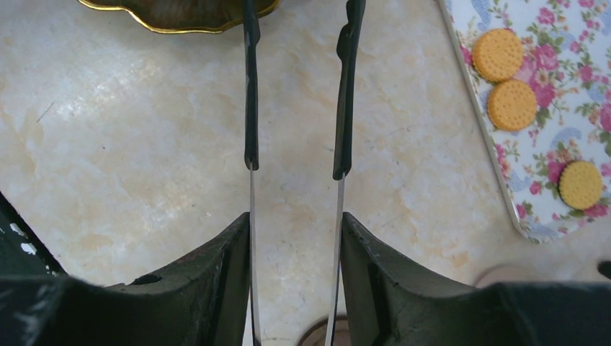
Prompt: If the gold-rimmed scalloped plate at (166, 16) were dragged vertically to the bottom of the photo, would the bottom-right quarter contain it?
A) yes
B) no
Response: B)

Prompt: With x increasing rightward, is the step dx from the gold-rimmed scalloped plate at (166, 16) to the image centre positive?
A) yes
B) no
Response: A)

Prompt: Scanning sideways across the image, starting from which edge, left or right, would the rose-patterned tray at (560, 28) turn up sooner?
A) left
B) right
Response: B)

